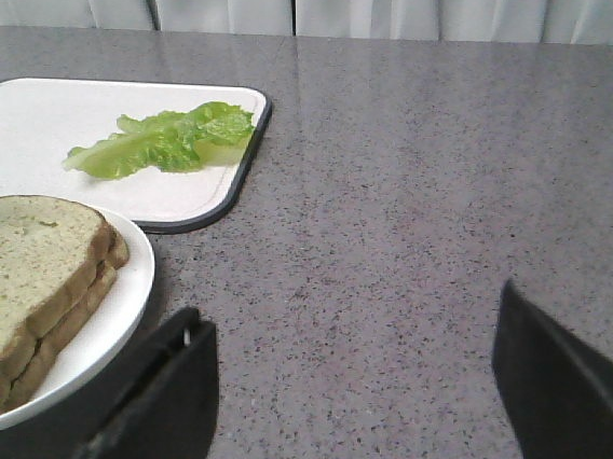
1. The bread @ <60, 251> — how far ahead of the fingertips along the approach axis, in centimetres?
19.3 cm ahead.
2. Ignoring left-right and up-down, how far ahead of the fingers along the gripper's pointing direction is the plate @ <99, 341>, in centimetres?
Roughly 16.5 cm.
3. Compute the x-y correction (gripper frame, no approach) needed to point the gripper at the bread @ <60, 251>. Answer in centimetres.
The gripper should go 17.5 cm left and 7.4 cm down.
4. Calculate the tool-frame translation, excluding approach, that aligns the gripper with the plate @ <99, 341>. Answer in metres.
To center the plate @ <99, 341> on the tool axis, the gripper moves 0.146 m left and 0.119 m down.
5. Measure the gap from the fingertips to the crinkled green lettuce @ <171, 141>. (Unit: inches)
15.5 in from the fingertips.
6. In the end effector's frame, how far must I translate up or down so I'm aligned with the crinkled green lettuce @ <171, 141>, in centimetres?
Move the gripper 4.8 cm down.
